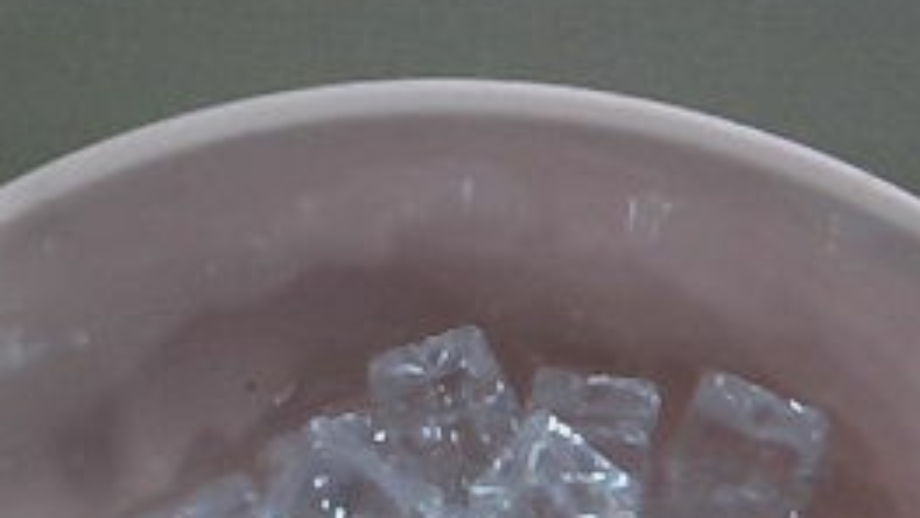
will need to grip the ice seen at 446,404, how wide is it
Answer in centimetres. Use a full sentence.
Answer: A gripper closing on the ice seen at 446,404 needs an opening of about 1.9 centimetres.
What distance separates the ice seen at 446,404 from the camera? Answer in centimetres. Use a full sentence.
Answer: The ice seen at 446,404 appears at a camera distance of 23.6 centimetres.
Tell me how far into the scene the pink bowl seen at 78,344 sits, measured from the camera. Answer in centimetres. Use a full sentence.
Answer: The z-distance from the camera to the pink bowl seen at 78,344 is 21.6 centimetres.
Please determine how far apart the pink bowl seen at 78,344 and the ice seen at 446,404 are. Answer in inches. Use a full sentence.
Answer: distance from the pink bowl seen at 78,344 to the ice seen at 446,404 is roughly 2.2 inches
